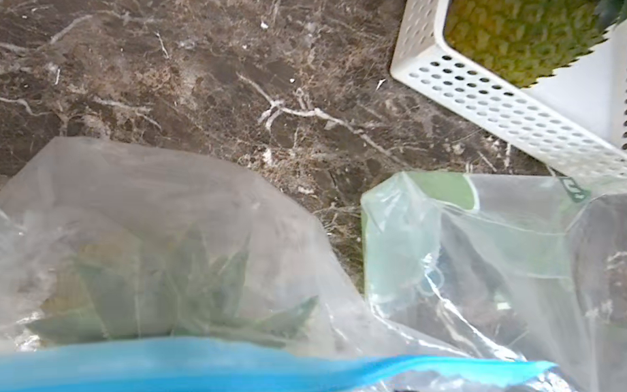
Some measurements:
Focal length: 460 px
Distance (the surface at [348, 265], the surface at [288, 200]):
8 cm.
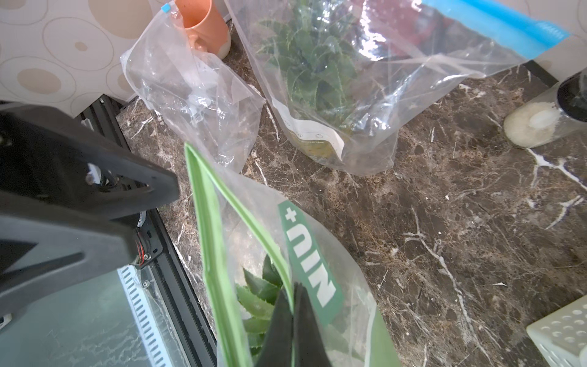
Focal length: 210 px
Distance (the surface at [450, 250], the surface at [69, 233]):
43 cm.
